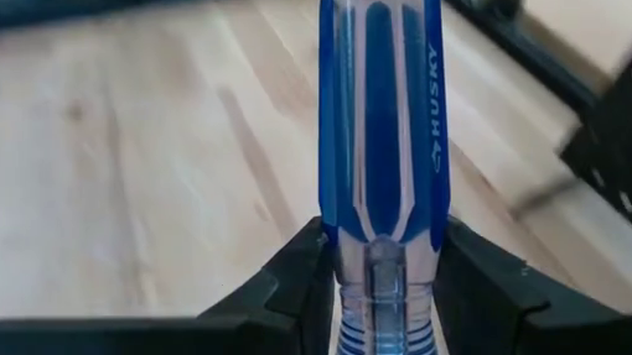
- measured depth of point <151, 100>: 0.38m
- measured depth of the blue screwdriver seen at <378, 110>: 0.08m
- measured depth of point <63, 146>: 0.34m
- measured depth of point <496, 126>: 0.37m
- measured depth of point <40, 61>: 0.41m
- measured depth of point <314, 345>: 0.07m
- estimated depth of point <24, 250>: 0.28m
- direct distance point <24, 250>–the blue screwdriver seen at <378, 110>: 0.30m
